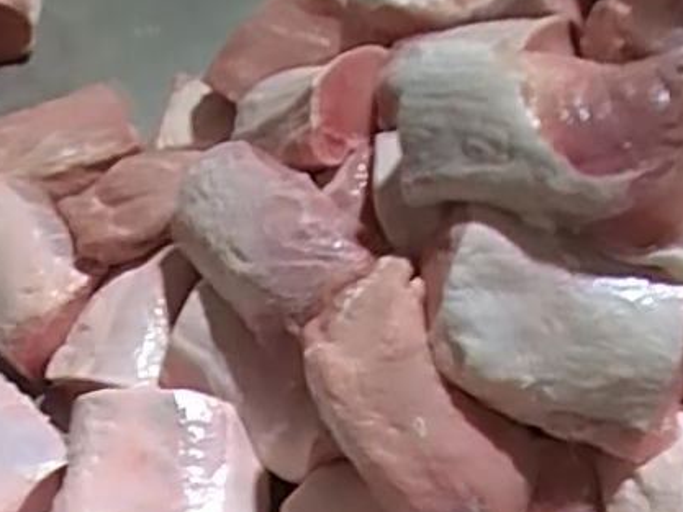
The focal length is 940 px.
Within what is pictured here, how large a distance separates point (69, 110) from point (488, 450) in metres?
0.545

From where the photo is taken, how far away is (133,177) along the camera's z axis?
0.791 meters

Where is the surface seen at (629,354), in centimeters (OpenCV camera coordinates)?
(16.4, 5.6, 53.8)

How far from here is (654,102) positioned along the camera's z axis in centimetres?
53.7

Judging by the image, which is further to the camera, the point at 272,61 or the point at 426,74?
the point at 272,61

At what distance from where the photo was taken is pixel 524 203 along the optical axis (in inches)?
22.07

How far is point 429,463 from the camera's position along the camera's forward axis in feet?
1.771

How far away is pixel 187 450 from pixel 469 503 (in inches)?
7.61

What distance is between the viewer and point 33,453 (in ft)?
2.093

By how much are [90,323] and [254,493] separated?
0.615 ft

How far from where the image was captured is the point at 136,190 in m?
0.767

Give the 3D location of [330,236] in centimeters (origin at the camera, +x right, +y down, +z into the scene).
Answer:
(-0.8, -1.3, 63.3)

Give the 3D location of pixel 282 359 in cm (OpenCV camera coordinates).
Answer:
(-4.0, 7.0, 64.3)

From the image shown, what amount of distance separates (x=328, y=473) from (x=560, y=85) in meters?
0.285

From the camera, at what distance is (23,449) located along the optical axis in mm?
637

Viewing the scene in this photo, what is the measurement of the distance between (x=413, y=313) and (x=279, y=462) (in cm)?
15.2

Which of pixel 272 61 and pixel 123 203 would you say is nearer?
pixel 123 203

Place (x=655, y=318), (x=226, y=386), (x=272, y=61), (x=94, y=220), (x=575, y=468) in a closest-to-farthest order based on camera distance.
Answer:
(x=655, y=318)
(x=575, y=468)
(x=226, y=386)
(x=94, y=220)
(x=272, y=61)

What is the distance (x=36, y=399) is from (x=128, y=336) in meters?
0.091

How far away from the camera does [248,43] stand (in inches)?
33.83

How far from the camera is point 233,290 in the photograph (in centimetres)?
65.6

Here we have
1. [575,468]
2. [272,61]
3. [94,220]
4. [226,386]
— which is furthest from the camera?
[272,61]
